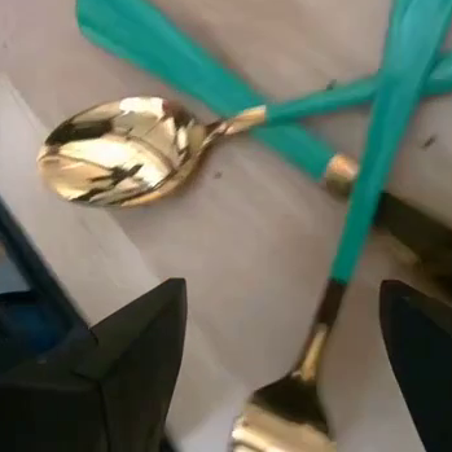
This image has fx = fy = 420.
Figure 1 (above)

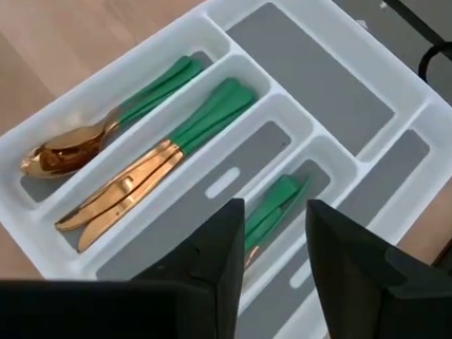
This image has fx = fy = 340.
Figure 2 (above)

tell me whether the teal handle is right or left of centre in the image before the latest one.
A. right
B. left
A
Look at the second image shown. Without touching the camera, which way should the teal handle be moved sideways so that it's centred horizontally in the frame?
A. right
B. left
A
